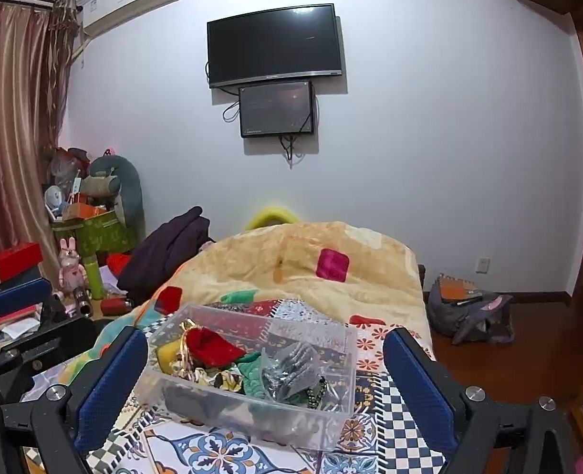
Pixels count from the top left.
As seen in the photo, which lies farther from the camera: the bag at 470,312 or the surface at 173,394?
The bag at 470,312.

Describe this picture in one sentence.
A gripper with blue-padded fingers faces a clear bin of assorted cloths and other items on patterned fabric, with two dark screens mounted on the pale wall behind.

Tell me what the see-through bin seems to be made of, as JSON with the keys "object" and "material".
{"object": "see-through bin", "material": "plastic"}

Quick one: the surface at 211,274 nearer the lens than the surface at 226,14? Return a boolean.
True

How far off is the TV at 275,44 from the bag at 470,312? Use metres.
~1.65 m.

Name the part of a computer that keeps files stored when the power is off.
The storage drive

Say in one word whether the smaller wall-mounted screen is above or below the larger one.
Below

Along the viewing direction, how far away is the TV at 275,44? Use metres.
~1.33 m.

